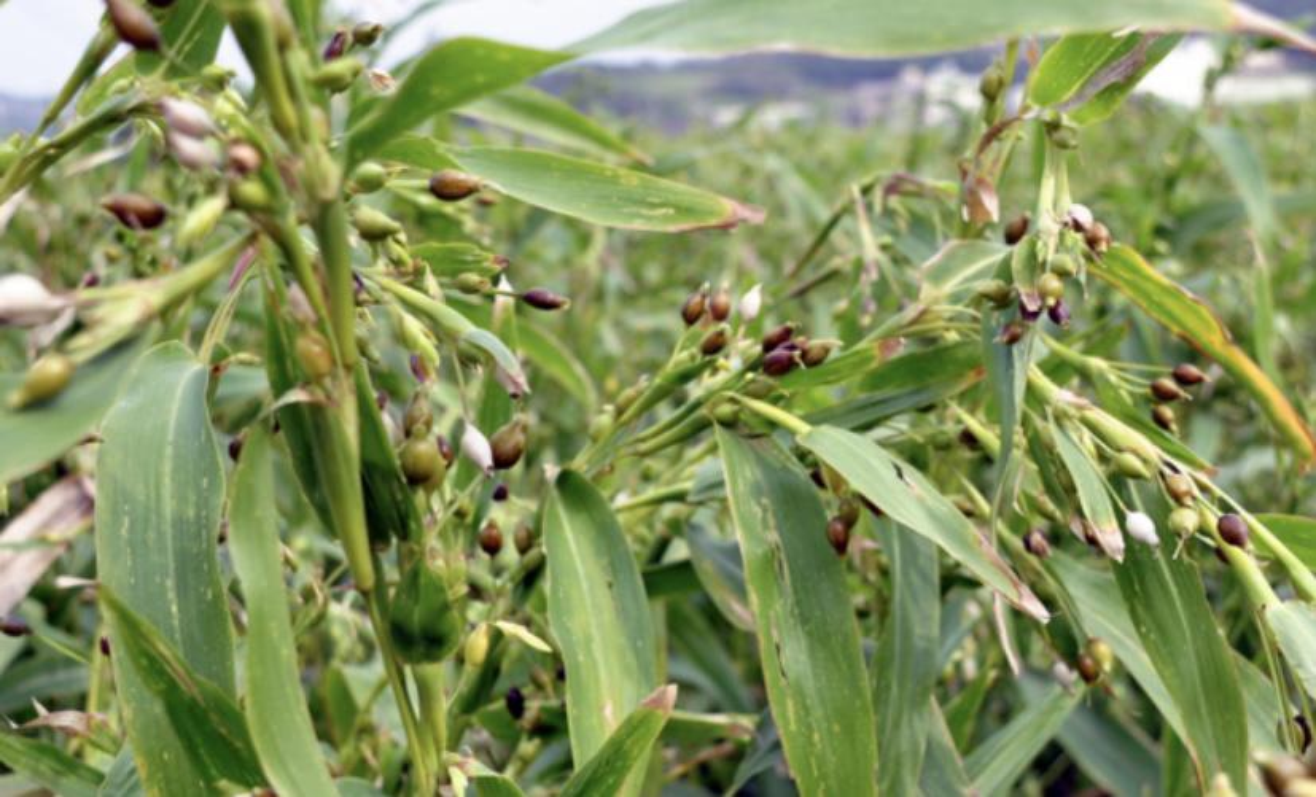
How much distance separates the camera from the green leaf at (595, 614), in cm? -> 46.0 cm.
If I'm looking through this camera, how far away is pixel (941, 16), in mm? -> 353 mm.
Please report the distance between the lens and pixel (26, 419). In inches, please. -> 13.6 in.
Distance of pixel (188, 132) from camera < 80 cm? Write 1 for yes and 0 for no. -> 1
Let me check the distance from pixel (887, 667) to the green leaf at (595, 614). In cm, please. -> 7.9 cm.
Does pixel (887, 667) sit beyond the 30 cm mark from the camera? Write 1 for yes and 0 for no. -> 1
